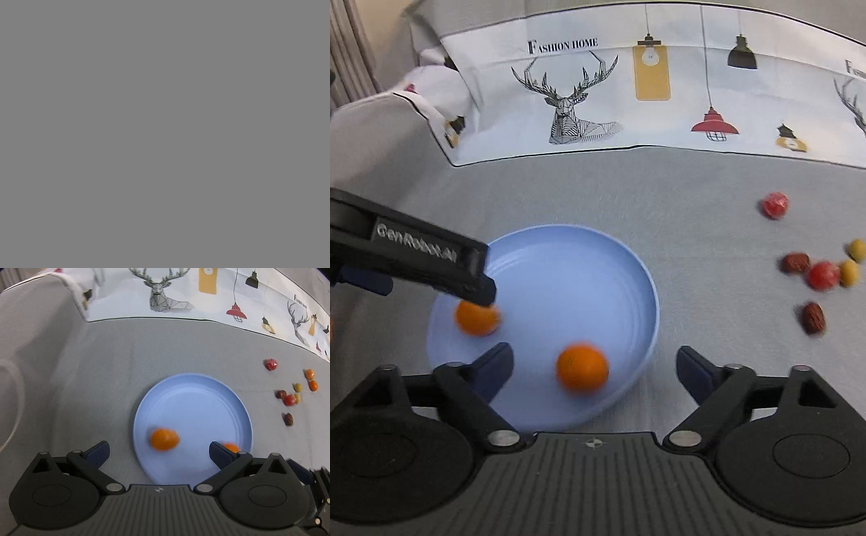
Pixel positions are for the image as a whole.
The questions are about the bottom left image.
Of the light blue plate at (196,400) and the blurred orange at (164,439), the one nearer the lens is the blurred orange.
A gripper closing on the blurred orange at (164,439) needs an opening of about 4.4 cm.
